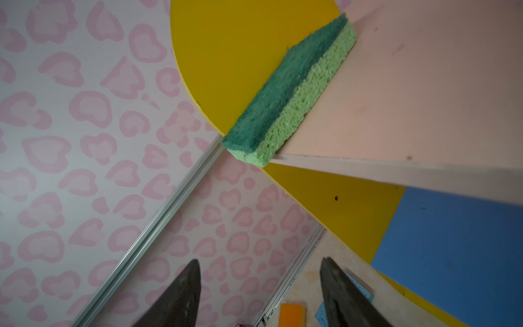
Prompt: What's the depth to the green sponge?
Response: It's about 12.0 cm away.

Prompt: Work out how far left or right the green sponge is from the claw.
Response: Just about 0.9 cm right.

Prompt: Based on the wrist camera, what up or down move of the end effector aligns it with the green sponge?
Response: Target offset 5.9 cm up.

